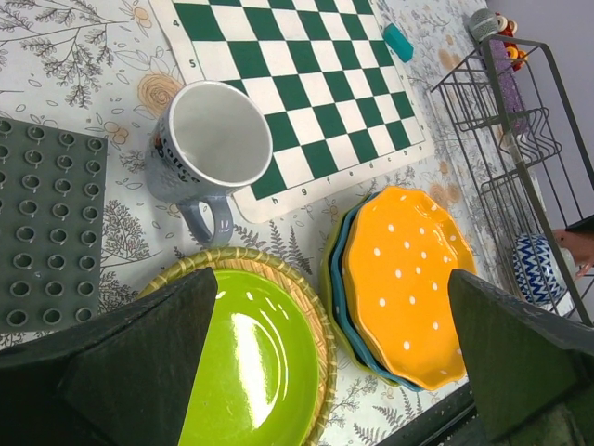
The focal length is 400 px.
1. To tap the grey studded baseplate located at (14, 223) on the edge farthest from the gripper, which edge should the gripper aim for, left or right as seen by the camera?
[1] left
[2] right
1
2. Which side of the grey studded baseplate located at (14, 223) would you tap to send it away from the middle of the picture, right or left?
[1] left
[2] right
2
